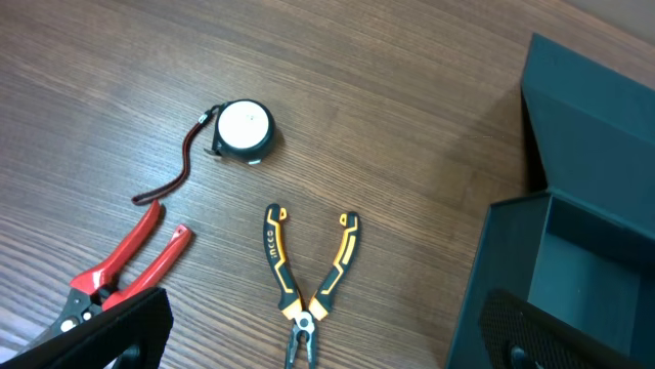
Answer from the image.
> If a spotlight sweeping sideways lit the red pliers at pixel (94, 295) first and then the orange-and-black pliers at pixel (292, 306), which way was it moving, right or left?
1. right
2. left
1
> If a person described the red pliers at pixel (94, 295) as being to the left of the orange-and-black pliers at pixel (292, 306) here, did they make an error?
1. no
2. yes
1
